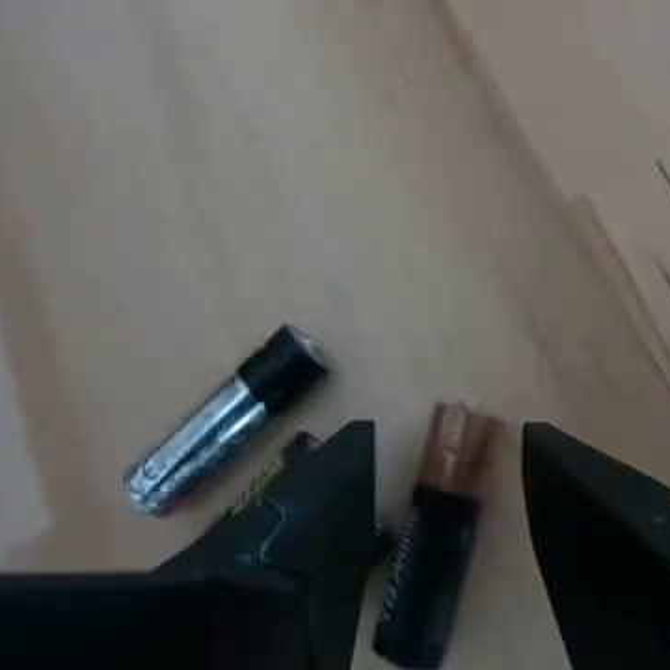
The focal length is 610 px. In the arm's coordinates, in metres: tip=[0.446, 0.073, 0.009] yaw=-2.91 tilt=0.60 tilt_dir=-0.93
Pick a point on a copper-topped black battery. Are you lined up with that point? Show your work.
Copper-topped black battery: pixel (434, 548)
Going straight down, the gripper lands at: (453, 442)
Gap right in the picture ≈ -0.003 m
Gap up in the picture ≈ -0.019 m
Picture right, in the arm's axes = (cos(yaw), sin(yaw)) = (cos(-2.91), sin(-2.91)) = (-0.973, -0.230)
Picture up, in the arm's axes = (-sin(yaw), cos(yaw)) = (0.230, -0.973)
Move = gap right × picture right + gap up × picture up = -0.003 × (-0.973, -0.230) + (-0.019) × (0.230, -0.973) = (-0.001, 0.019) m
Target = tip + move = (0.446, 0.073) + (-0.001, 0.019) = (0.445, 0.092) m
Distance to move = √((-0.001)² + 0.019²) = 0.019 m
Lined up (within 0.02 m)? 0.019 < 0.02, so yes
